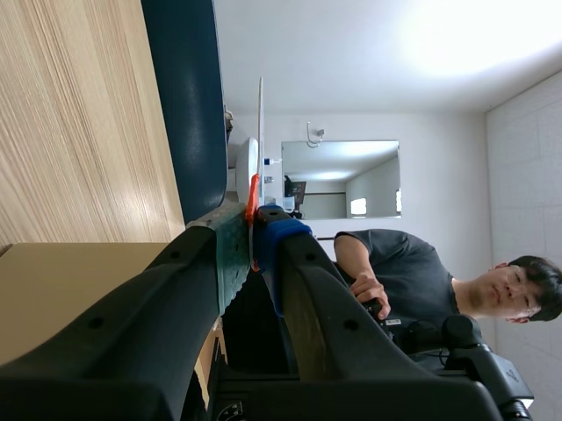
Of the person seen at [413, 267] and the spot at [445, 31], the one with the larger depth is the spot at [445, 31].
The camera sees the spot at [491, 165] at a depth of 262.3 cm.
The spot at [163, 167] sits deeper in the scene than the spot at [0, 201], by 29.7 cm.
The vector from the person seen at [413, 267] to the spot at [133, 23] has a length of 98.6 cm.
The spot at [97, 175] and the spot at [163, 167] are 18.7 cm apart.
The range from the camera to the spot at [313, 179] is 309.3 cm.
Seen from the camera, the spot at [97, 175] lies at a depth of 32.2 cm.
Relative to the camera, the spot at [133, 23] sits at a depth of 39.7 cm.
